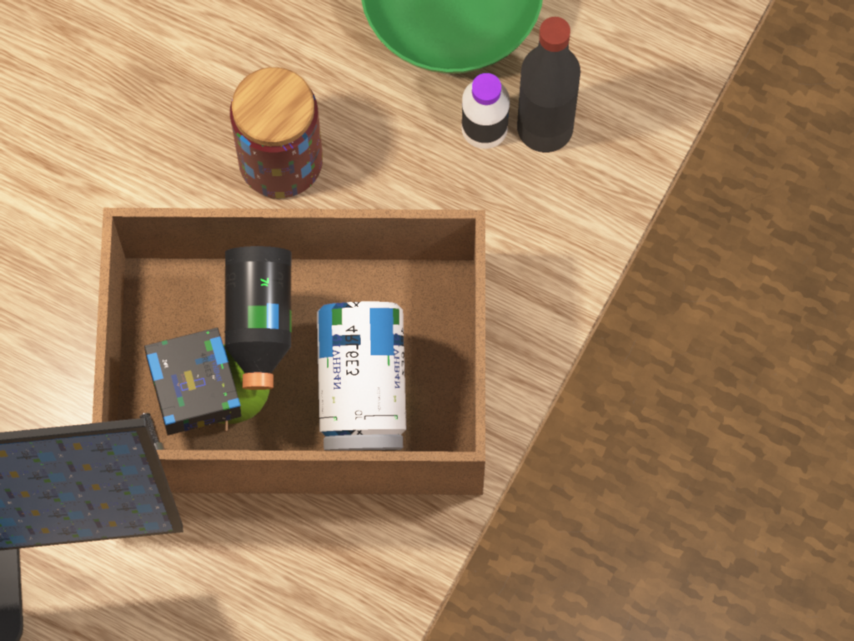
**Question:** What depth would a depth sensor at the camera report for the jar at [277, 132]?
**Answer:** It's roughly 2.55 m from the lens.

**Question:** Is the separation between the bottle at [258, 310] and the camera under 3 m?
**Answer:** yes

**Question:** Estimate the camera's range to pixel [508, 517].
**Answer:** That's 3.31 m.

**Question:** Estimate depth: pixel [213, 316].
**Answer:** That's 2.64 m.

**Question:** Need depth of pixel [64, 617] from the camera.
**Answer:** It's 2.54 m away.

**Question:** From the camera, how far is pixel [417, 128]?
**Answer:** That's 2.71 m.

